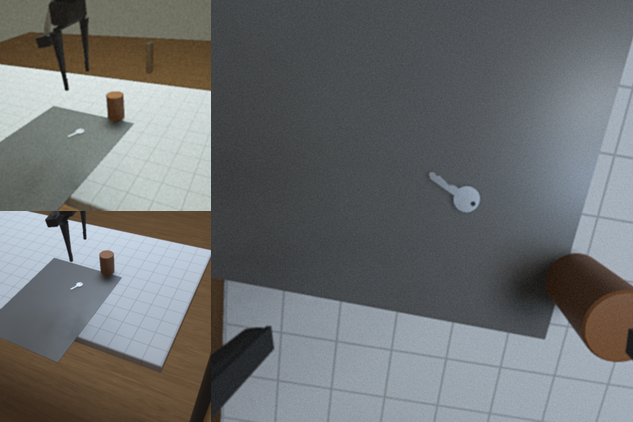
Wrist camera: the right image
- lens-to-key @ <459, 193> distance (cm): 22.4
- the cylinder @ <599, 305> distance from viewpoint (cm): 16.3
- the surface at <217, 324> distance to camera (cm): 138.2
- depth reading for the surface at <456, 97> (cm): 21.5
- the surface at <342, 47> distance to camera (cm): 21.6
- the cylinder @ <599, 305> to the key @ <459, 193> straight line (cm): 12.0
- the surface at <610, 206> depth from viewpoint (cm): 22.0
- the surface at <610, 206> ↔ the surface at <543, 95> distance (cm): 10.3
